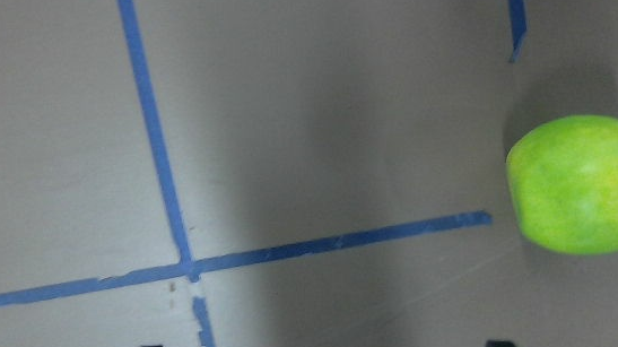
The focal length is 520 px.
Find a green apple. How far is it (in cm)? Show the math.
Position in the image: (573, 170)
Edges: (572, 116), (572, 253)
Apparent size = 253 - 116 = 137 px
Real size: about 8.0 cm
Distance from the camera = focal length * real size / apparent size = 520 * 8.0 / 137 = 30.4 cm
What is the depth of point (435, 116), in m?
0.344
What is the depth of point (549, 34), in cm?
33.7
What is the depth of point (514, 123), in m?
0.345
